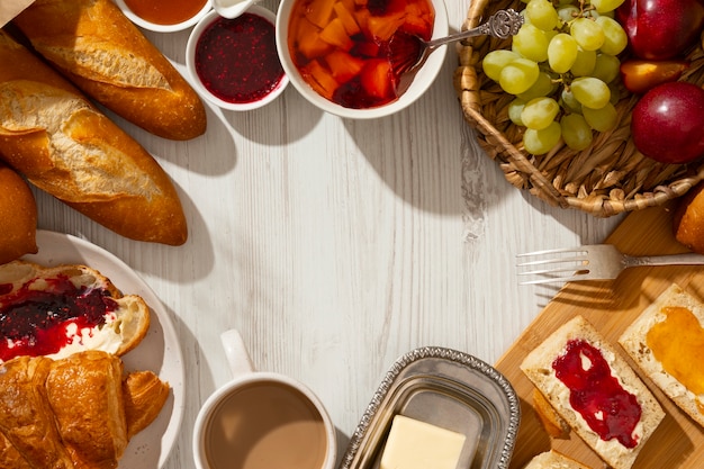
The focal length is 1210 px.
The spoon handle at pixel (488, 28) sits 710 mm from the camera.
The estimate for the length of the fork tines is 46 mm.
The white ceramic bowl at pixel (198, 79) is approximately 64 mm in width.
The estimated width of the fork tines is 21 mm.
The object referred to as the red jam spread at pixel (597, 393) is roughly 77 mm long.
The fork tines sits 789 mm from the camera.
The white ceramic bowl at pixel (198, 79) has a depth from the camera of 760 mm.
